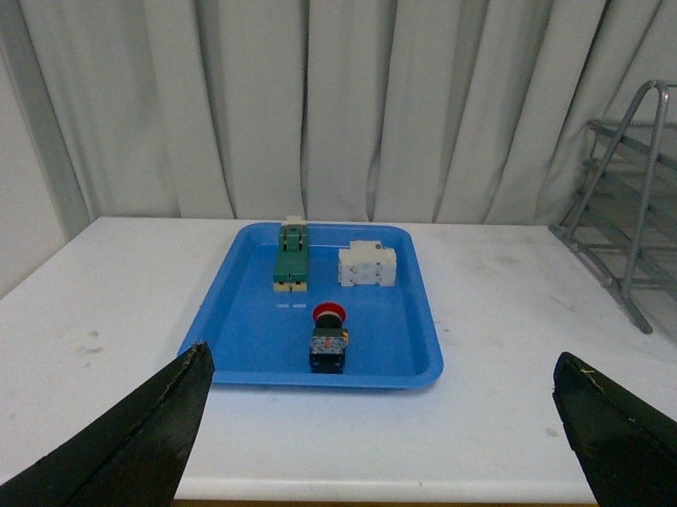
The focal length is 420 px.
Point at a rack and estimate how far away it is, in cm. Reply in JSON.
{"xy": [630, 248], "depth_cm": 53.8}
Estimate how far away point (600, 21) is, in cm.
56.6
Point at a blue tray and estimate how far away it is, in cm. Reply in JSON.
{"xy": [257, 327], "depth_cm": 50.2}
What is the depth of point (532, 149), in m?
0.654
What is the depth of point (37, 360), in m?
0.450
